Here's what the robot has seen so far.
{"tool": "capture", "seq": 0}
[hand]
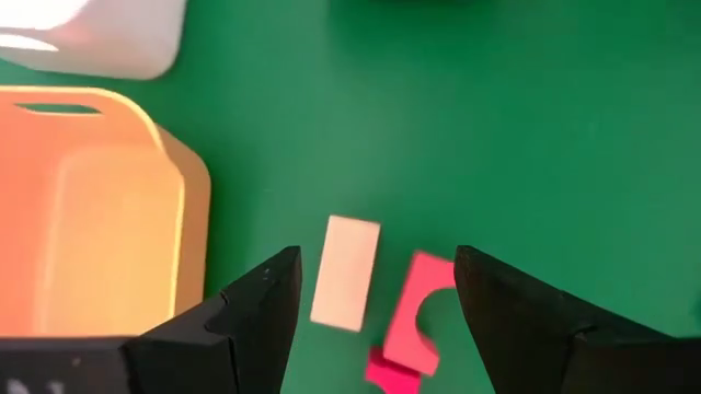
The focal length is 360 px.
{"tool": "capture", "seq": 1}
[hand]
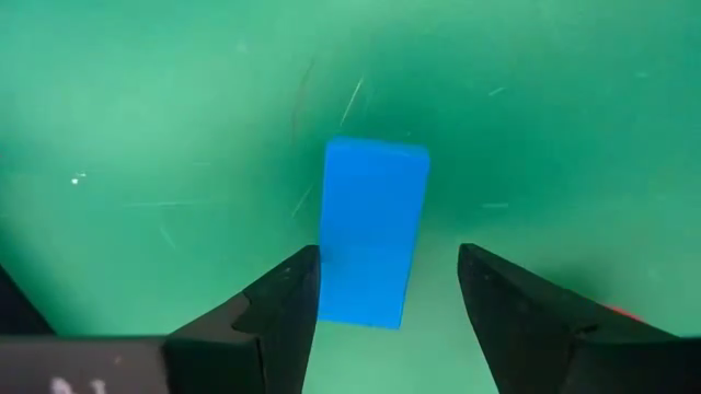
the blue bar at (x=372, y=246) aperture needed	1 in
